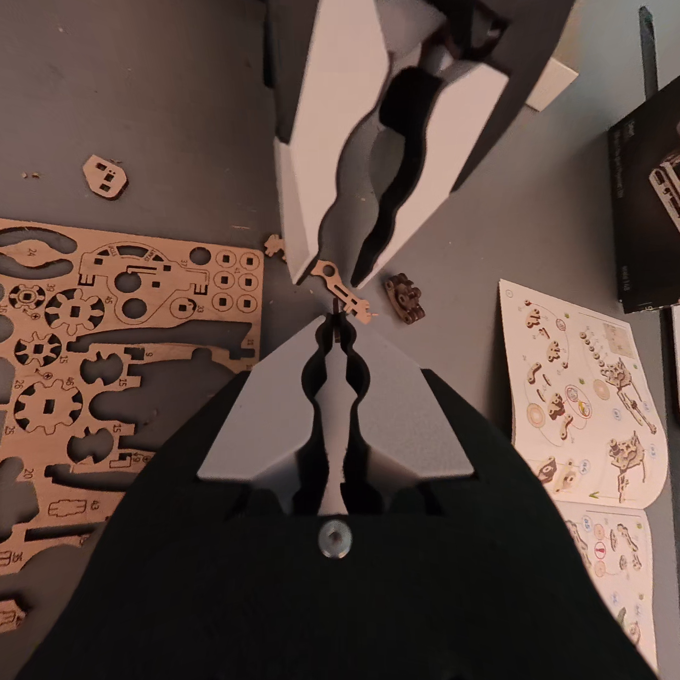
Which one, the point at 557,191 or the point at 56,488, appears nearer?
the point at 56,488

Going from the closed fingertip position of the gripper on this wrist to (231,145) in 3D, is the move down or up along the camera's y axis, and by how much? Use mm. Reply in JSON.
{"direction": "up", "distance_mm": 103}

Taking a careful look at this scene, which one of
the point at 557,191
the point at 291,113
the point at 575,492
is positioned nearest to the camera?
the point at 291,113

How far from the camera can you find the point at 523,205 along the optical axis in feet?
0.78

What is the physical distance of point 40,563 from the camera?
0.12 metres

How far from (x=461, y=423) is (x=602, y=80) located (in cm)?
45.3

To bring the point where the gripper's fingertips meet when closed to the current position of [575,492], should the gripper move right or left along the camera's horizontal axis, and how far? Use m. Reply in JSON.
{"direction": "right", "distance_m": 0.159}

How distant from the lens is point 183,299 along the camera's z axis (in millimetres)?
145

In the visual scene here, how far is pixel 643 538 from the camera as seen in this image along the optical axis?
20.8 centimetres

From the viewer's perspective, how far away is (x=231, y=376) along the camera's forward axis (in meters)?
0.15

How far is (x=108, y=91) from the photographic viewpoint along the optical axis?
0.15m

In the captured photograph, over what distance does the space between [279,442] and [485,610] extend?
4.9cm

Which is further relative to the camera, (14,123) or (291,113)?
(14,123)

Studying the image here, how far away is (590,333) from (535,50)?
0.683 ft

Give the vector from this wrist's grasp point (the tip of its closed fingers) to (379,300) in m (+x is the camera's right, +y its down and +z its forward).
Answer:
(0.027, -0.012, 0.029)

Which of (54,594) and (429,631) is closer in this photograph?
(429,631)

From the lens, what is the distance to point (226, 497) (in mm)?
60

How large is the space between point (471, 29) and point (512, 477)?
0.426 ft

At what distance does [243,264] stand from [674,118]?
0.37 meters

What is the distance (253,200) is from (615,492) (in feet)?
1.01

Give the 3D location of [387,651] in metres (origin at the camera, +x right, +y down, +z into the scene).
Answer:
(0.006, 0.042, 0.039)

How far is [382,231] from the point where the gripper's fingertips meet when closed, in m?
0.05

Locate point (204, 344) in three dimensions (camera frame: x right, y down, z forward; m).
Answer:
(-0.070, 0.002, 0.148)

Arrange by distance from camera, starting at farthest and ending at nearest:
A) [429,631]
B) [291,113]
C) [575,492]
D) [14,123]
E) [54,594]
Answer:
[575,492] > [14,123] > [54,594] > [291,113] > [429,631]

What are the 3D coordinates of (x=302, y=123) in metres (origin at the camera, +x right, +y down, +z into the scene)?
(-0.012, -0.070, 0.093)

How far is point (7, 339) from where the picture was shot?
12.2cm

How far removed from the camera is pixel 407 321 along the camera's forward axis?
0.589ft
